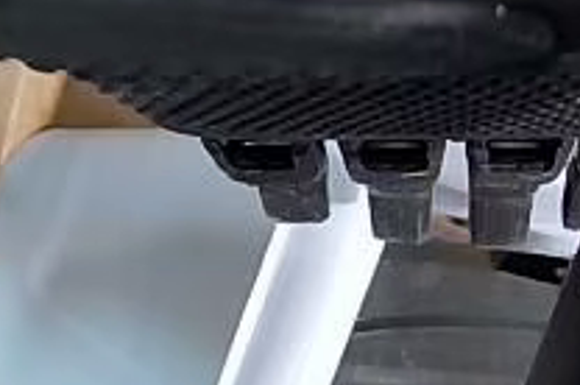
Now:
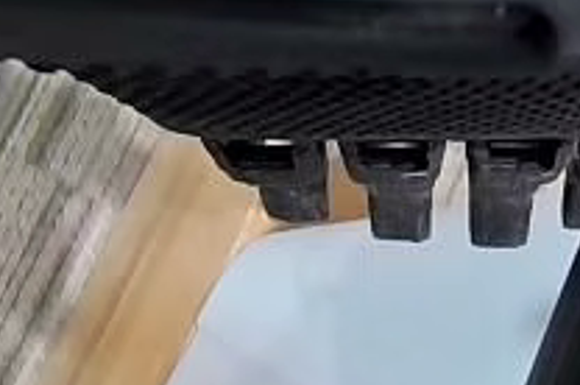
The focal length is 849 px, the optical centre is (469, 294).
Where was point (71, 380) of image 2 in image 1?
out of view
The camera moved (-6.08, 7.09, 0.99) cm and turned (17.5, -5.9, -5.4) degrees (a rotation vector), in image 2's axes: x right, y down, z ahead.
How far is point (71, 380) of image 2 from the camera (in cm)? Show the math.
Same point in image 1: out of view, so can't triangulate
Estimated depth ≈ 53.5 cm
